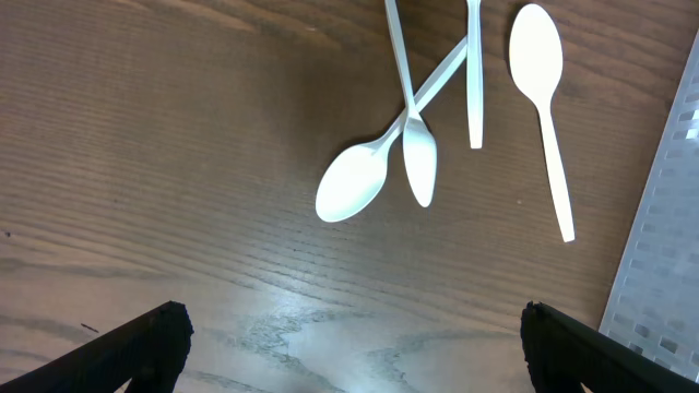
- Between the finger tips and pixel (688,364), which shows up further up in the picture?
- The finger tips.
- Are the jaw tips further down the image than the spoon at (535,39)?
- Yes.
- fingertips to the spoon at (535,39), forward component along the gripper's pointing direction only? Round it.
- 19 centimetres.
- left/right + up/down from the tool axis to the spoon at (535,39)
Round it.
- 13 centimetres to the right, then 6 centimetres up.
